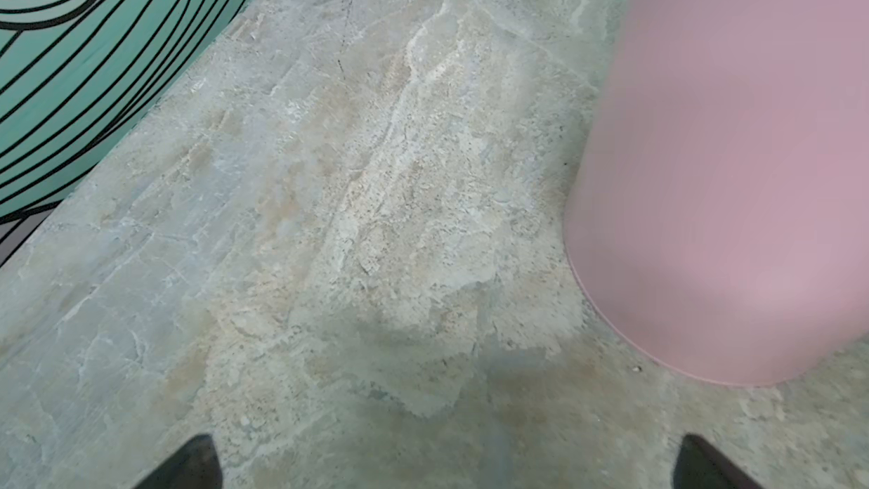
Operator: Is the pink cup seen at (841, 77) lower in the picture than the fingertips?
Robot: no
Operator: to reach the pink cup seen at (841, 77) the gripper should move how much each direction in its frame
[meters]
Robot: right: 0.064, up: 0.068, forward: 0.013
